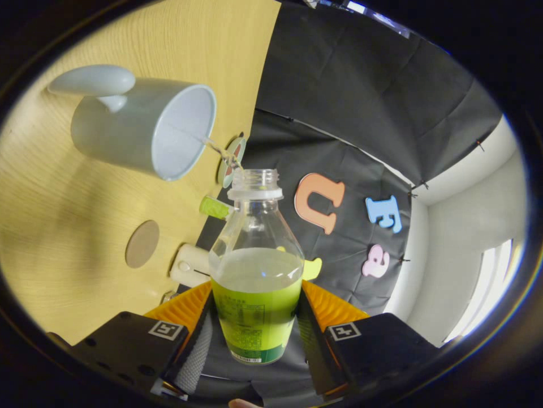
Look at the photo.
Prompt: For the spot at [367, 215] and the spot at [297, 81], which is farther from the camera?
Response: the spot at [367, 215]

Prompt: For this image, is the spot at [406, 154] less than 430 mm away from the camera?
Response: no

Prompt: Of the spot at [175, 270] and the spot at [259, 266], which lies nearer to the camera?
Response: the spot at [259, 266]

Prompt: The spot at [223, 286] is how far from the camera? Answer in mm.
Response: 90 mm

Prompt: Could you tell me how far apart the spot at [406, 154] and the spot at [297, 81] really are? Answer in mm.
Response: 835 mm

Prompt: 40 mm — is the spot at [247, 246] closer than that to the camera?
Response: no

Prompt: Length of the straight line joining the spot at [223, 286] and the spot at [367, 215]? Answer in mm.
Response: 1079 mm

